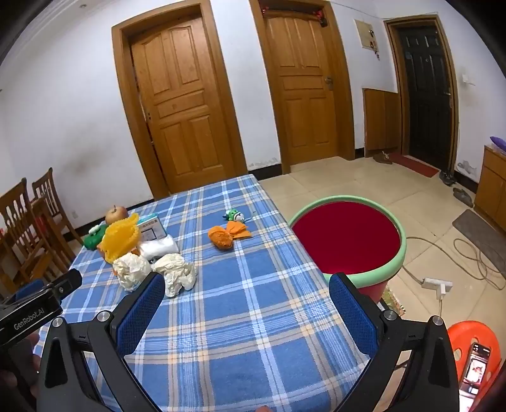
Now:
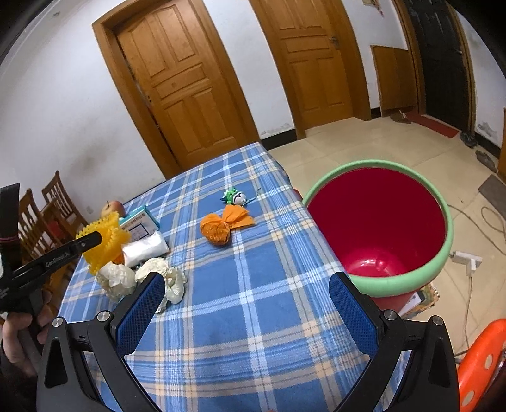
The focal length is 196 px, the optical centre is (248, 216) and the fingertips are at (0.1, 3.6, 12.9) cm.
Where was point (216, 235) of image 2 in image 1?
[223, 241]
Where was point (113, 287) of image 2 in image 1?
[132, 273]
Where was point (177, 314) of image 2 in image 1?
[189, 297]
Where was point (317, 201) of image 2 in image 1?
[298, 227]
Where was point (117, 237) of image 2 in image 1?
[137, 234]
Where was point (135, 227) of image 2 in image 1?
[145, 230]
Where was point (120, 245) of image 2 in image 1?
[137, 242]
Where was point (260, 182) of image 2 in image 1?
[255, 207]
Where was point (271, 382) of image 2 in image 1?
[269, 340]
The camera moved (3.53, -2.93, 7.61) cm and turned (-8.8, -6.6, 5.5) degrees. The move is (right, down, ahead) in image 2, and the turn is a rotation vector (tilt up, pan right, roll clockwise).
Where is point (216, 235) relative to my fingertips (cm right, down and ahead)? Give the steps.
Match in image 1: (223, 241)
Lens distortion: small
Without the rotation = (223, 241) rotated by (8.8, 6.6, -5.5) degrees = (247, 212)
Shift in x = 247 - 216 = 31 px
Pixels from centre = 247 - 248 = -1 px
Depth = (focal length * move right - pixels from centre * move ahead) / shift = (196 * 3.53 - (-1) * 7.61) / 31 = (691.88 - (-7.61)) / 31 = 699.49 / 31 = 22.6 cm
Right of the camera = (x - centre x) * depth / focal length = (216 - 248) * 22.6 / 196 = -3.7 cm
Down from the camera = (y - centre y) * depth / focal length = (235 - 216) * 22.6 / 196 = 2.2 cm
From the fingertips = (right, down, depth) - fingertips = (-3.7, 2.2, 22.6) - (0.1, 3.6, 12.9) = (-3.8, -1.4, 9.7) cm
Is that point where the fingertips would close? no
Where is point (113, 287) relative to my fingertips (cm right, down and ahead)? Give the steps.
Match in image 1: (132, 273)
Lens distortion: too large to triangulate
Depth by eye ~ 18.3 cm
Right of the camera ~ -16.4 cm
Down from the camera ~ 8.5 cm
From the fingertips = (right, down, depth) - fingertips = (-16.4, 8.5, 18.3) - (0.1, 3.6, 12.9) = (-16.5, 4.9, 5.4) cm
Is that point where the fingertips would close? no
